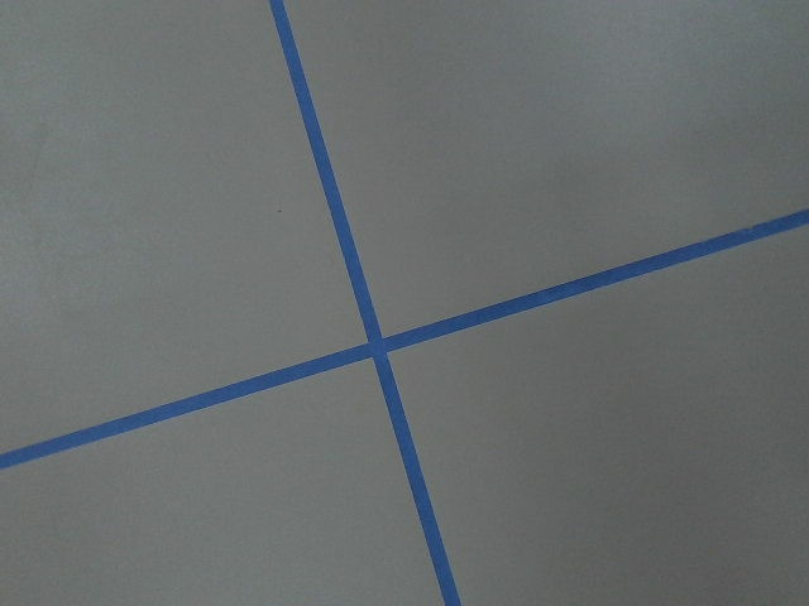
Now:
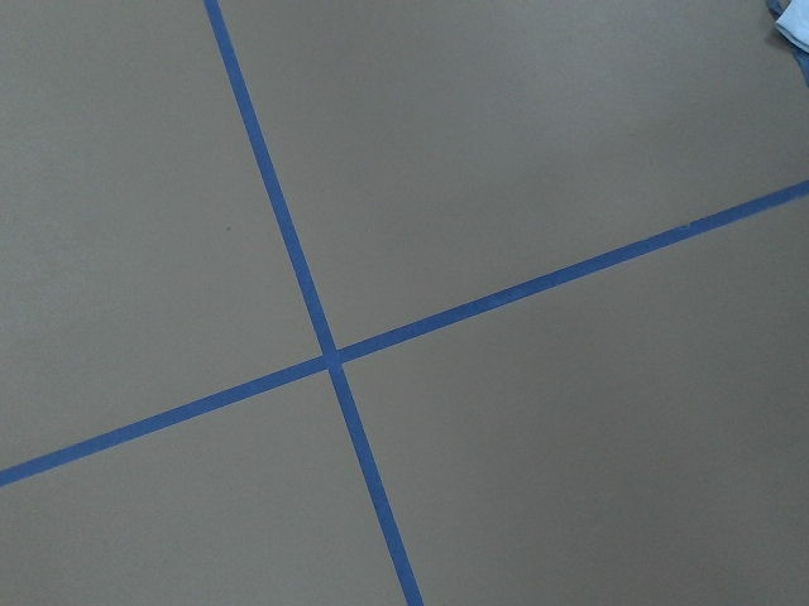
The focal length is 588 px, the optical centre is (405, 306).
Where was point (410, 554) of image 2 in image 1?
[447, 546]
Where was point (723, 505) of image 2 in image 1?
[770, 517]
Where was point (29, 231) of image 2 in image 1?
[83, 204]
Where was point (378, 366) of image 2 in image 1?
[424, 357]
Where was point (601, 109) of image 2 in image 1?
[666, 103]
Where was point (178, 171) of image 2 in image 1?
[232, 150]
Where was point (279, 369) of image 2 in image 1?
[325, 354]
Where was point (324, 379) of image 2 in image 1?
[368, 366]
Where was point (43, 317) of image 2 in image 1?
[94, 290]
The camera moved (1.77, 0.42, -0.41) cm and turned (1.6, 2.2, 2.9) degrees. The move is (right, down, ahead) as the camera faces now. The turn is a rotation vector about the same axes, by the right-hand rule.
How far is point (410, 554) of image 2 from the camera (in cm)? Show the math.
In image 1: (447, 546)
Lens distortion: small
Without the rotation = (447, 546) rotated by (-1.6, -2.2, -2.9) degrees = (437, 563)
Disparity in x = 437 - 410 = 27 px
Pixels from centre = 437 - 405 = 32 px
Depth = (focal length * move right - pixels from centre * move ahead) / disparity = (588 * 1.77 - 32 * (-0.41)) / 27 = (1040.76 - (-13.12)) / 27 = 1053.88 / 27 = 39.0 cm
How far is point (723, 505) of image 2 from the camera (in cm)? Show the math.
In image 1: (770, 517)
Lens distortion: small
Without the rotation = (770, 517) rotated by (-1.6, -2.2, -2.9) degrees = (753, 513)
Disparity in x = 753 - 723 = 30 px
Pixels from centre = 753 - 405 = 348 px
Depth = (focal length * move right - pixels from centre * move ahead) / disparity = (588 * 1.77 - 348 * (-0.41)) / 30 = (1040.76 - (-142.68)) / 30 = 1183.44 / 30 = 39.4 cm
